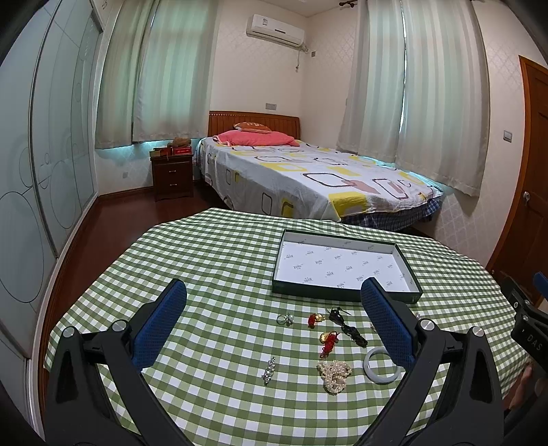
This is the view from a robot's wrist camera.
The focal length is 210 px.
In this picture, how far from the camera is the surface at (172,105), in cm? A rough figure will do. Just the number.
190
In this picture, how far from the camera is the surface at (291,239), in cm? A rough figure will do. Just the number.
57
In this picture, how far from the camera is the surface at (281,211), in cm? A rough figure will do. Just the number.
99
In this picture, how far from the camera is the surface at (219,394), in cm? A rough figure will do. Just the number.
20
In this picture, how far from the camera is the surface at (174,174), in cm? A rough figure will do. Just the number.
198
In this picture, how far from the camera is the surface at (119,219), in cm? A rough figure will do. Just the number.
158
